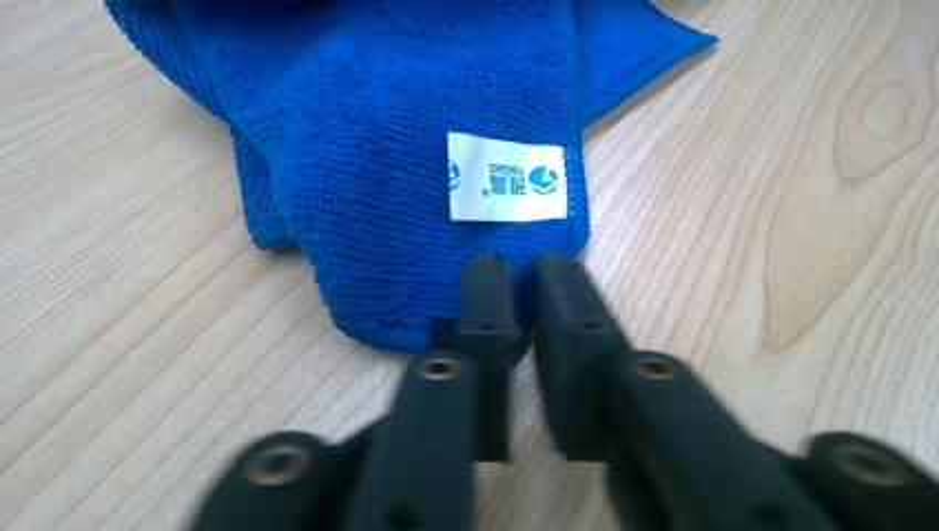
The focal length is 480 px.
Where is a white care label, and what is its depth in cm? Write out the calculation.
Location: (506, 173)
Opposite edges: (507, 142), (507, 220)
Size in pixels = 220 − 142 = 78 px
True size ≈ 1.8 cm
Distance from the camera = focal length × true size ÷ size in pixels = 480 × 1.8 ÷ 78 = 11.1 cm
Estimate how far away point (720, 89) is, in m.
0.15
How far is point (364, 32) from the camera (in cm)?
13.4
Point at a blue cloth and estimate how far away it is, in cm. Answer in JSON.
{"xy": [339, 82], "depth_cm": 10.6}
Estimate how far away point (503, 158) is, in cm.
10.5
